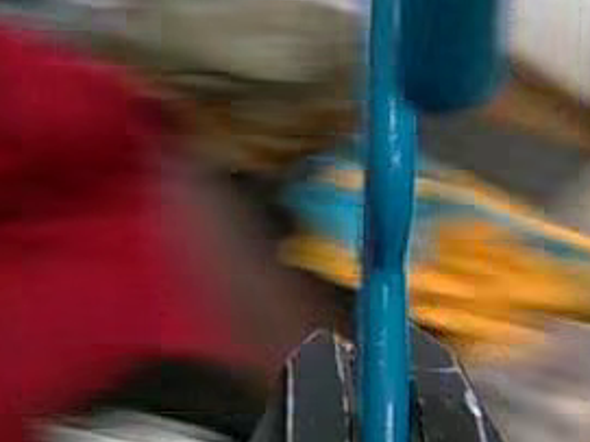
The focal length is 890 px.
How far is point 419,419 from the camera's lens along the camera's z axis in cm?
8.2

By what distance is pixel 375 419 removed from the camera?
0.079m

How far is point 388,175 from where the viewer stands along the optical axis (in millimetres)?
84

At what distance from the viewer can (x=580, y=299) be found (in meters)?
0.538

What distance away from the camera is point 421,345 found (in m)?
0.097
